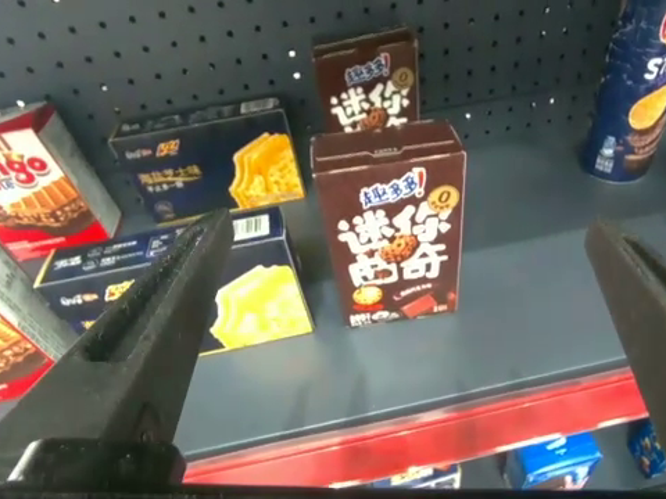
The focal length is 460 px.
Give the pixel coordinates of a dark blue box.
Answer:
(229,283)

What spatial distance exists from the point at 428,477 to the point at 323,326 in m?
0.281

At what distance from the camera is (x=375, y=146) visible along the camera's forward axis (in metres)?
0.277

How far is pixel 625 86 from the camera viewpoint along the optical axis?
380 millimetres

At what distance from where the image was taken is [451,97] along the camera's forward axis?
48.3 cm

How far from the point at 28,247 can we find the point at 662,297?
1.797 feet

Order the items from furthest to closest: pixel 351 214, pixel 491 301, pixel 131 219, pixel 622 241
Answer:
pixel 131 219
pixel 491 301
pixel 351 214
pixel 622 241

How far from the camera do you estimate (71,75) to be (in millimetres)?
428

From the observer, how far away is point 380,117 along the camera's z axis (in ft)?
1.438

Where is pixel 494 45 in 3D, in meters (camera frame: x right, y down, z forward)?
(0.164, -0.207, 0.449)

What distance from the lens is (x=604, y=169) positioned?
0.441 m

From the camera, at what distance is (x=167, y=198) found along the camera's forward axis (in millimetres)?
485

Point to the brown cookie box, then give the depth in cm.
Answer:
(390, 221), 29.1 cm

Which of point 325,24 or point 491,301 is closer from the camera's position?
point 491,301

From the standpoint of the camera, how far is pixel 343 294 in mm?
339

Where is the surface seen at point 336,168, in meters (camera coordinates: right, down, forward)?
(0.003, -0.047, 0.266)

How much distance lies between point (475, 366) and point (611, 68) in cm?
29.2

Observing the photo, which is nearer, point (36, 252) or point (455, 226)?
point (455, 226)

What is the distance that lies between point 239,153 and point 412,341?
25.0 cm
